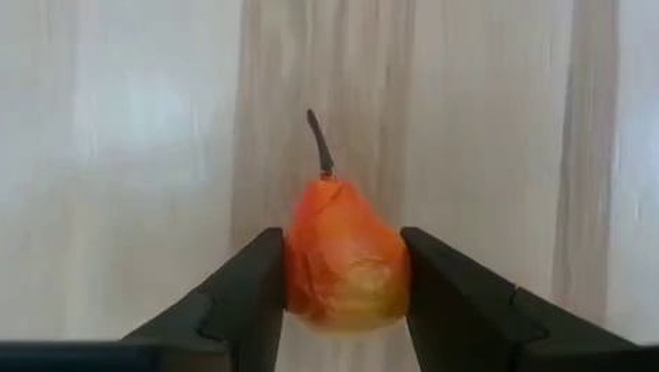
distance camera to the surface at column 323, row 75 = 0.12 m
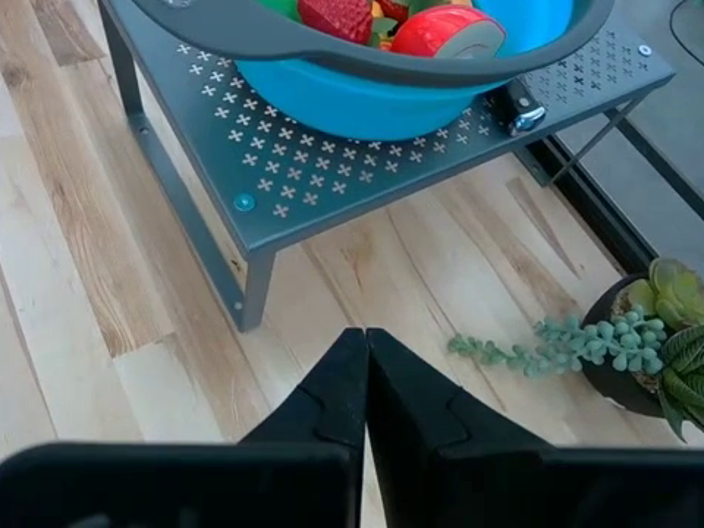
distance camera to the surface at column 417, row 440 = 0.07 m
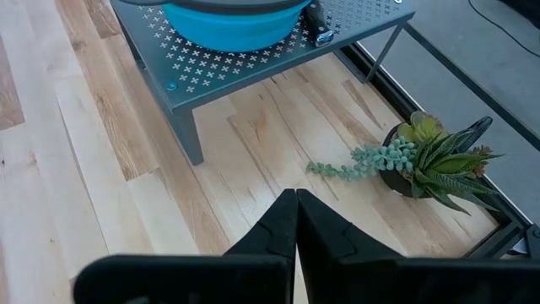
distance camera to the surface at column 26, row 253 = 0.30 m
